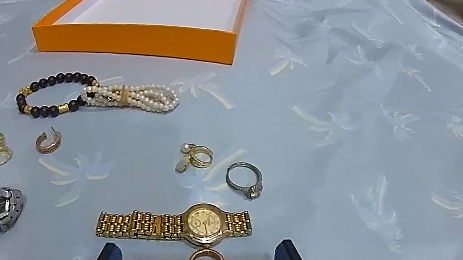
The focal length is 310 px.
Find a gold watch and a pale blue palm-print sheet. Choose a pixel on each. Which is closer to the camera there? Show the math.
Gold watch: pixel (202, 225), depth ≈ 15.0 cm
Pale blue palm-print sheet: pixel (415, 180), depth ≈ 17.9 cm
Compare the depths: 15.0 < 17.9
Closer: gold watch
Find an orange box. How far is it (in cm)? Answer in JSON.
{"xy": [155, 12], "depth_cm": 33.4}
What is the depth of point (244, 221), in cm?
15.4
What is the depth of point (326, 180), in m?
0.175
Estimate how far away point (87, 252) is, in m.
0.142
